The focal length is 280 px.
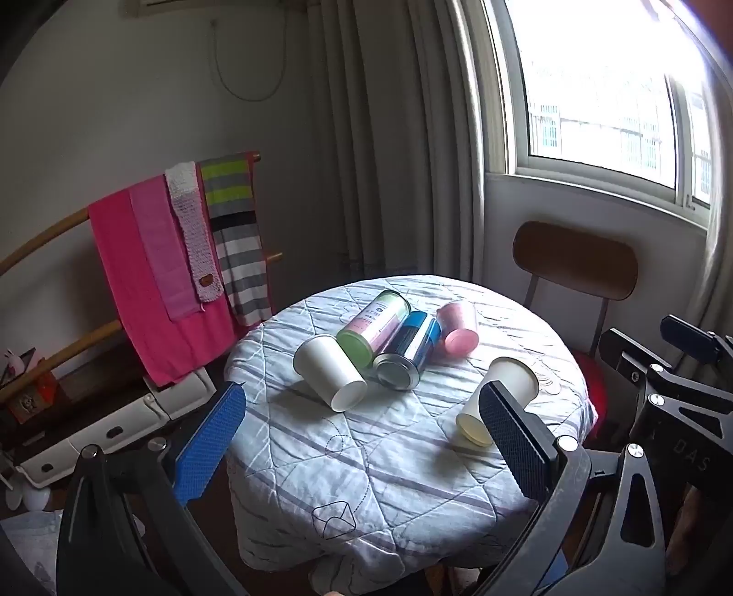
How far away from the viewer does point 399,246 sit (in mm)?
1295

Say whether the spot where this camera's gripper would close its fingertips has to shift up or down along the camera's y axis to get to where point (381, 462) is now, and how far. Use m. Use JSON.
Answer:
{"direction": "down", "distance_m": 0.138}

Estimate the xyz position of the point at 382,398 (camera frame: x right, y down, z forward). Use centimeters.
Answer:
(2.9, 12.7, 35.6)

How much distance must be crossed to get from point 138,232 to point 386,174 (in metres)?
1.064

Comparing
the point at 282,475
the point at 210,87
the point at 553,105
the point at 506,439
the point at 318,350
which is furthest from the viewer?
the point at 210,87

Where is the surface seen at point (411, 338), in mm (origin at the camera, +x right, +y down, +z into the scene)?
(67, 49, 370)

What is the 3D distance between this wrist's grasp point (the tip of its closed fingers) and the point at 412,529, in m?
0.195

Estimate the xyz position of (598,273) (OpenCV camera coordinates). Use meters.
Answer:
(0.738, -0.087, 0.637)

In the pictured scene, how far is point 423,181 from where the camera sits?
3.319 feet

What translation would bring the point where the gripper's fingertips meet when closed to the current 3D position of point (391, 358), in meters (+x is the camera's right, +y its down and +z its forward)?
(0.040, 0.036, 0.216)

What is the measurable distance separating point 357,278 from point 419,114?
0.928 meters

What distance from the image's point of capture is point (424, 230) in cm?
110.6

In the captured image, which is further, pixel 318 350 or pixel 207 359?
pixel 207 359

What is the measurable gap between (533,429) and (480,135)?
3.258ft

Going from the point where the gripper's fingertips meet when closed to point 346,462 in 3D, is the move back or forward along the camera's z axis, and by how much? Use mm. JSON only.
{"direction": "forward", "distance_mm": 143}

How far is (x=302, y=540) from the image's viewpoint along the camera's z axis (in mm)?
204

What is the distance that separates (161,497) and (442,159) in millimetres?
1067

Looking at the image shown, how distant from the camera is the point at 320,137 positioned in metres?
1.411

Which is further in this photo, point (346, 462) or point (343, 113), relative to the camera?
point (343, 113)

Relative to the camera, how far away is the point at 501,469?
9.15 inches

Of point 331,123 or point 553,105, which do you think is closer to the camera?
point 553,105

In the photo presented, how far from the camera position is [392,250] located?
1326mm

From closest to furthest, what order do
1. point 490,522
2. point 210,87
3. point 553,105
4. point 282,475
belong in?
point 490,522, point 282,475, point 553,105, point 210,87

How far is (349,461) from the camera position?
0.900 ft

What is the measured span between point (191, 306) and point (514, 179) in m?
1.320

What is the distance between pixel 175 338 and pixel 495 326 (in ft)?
3.691

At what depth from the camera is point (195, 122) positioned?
1007mm
